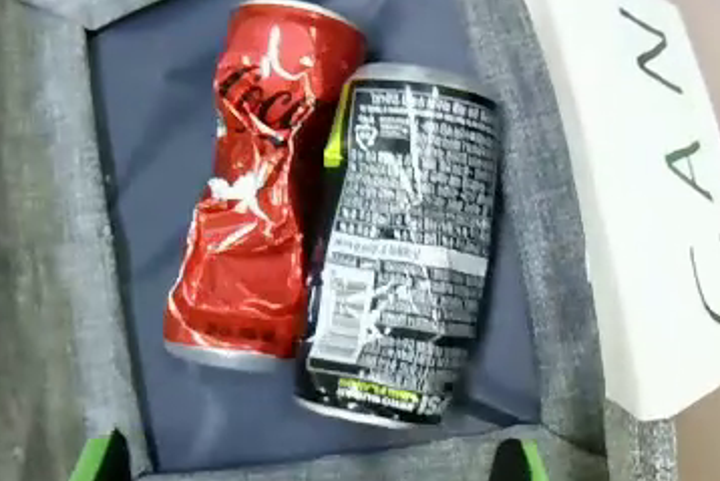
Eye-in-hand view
Q1. Compared with the red can located at (234, 312), which side edge of the frame is the dark can located at (413, 147) farther from, right or left?
1: right
2: left
A1. 2

Q2. In a horizontally mirrored copy of this shot, the red can located at (234, 312) sits on which side of the dark can located at (413, 147), left or right?
1: right
2: left
A2. 1

